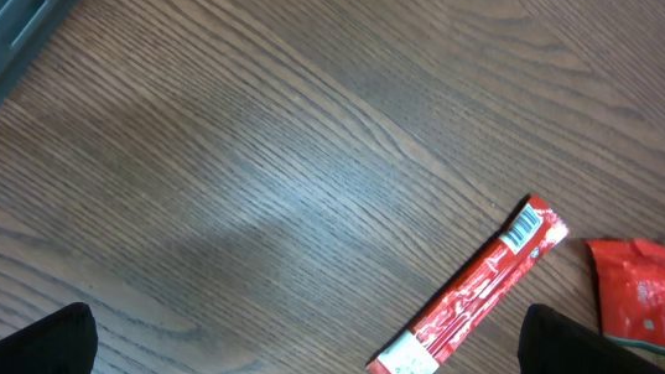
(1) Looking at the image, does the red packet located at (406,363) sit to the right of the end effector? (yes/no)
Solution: Yes
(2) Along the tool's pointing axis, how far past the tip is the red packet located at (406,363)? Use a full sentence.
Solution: Only counting the approach direction, the red packet located at (406,363) is forward of the fingertip plane by 9.6 centimeters.
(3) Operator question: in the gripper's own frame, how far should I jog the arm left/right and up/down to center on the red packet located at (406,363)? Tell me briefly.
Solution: Move 6.2 centimeters right and 12.7 centimeters down.
